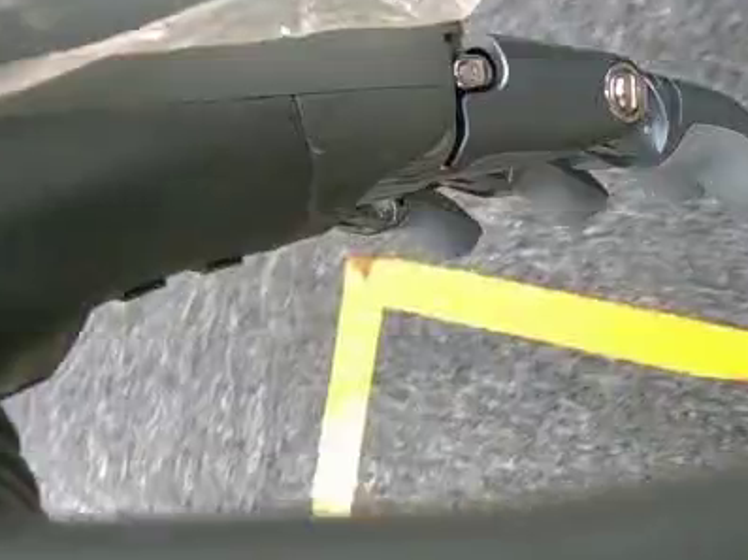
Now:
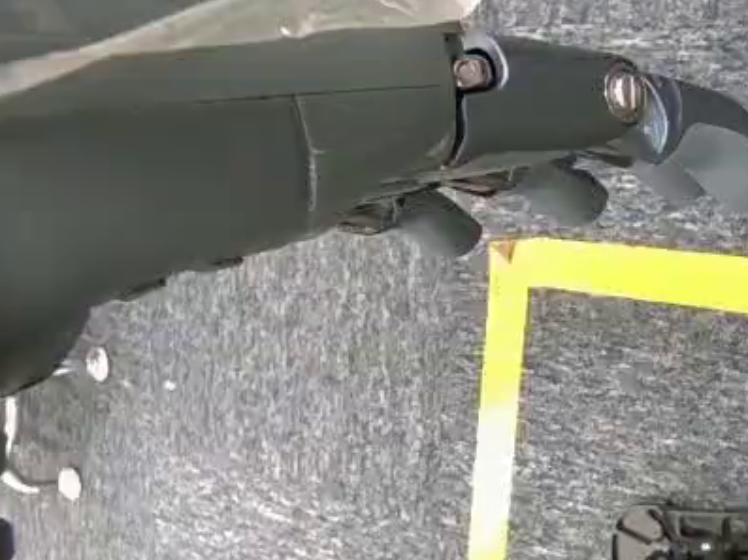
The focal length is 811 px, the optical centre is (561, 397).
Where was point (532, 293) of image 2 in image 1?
[385, 312]
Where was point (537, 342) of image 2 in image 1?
[387, 360]
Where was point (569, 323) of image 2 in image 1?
[420, 345]
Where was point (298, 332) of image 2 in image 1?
[138, 331]
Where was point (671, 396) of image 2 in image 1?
[511, 422]
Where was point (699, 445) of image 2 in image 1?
[534, 471]
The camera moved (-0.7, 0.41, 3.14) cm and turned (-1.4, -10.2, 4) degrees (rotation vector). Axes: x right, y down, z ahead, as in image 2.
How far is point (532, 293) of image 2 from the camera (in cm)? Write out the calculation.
Same point in image 1: (385, 312)
Lens distortion: small
Without the rotation = (385, 312) rotated by (1.4, 10.2, -4) degrees = (526, 301)
Shift in y = 301 - 293 = 8 px, too small to triangulate
Estimated depth ~ 69.5 cm
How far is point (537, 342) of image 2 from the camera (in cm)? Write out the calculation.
Same point in image 1: (387, 360)
Lens distortion: small
Without the rotation = (387, 360) rotated by (1.4, 10.2, -4) degrees = (531, 348)
Shift in x = 531 - 537 = -6 px, too small to triangulate
Estimated depth ~ 70.0 cm
